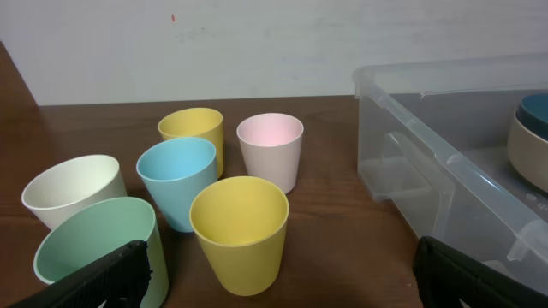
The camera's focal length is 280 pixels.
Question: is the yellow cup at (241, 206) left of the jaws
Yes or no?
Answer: yes

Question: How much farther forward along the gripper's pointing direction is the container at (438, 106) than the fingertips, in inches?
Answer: About 10.7in along the axis.

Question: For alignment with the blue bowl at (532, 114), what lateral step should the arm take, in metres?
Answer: Approximately 0.270m right.

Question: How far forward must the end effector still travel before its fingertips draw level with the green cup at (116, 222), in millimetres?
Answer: Looks like 113mm.

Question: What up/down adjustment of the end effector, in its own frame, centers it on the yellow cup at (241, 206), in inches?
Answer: Go 3.2in down.

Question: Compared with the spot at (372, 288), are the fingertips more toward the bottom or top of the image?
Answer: The fingertips are closer to the top edge than the spot at (372, 288).

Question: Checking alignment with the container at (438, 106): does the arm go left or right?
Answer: The container at (438, 106)? right.

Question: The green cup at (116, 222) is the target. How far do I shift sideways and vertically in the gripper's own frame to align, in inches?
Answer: Go 5.3in left and 3.2in down.

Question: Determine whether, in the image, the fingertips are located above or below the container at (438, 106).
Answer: The fingertips appear below the container at (438, 106) in the image.

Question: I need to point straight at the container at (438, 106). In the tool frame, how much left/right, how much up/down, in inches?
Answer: Move 8.2in right and 1.1in down.

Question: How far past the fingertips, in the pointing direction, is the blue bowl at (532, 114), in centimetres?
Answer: The blue bowl at (532, 114): 20.9cm.

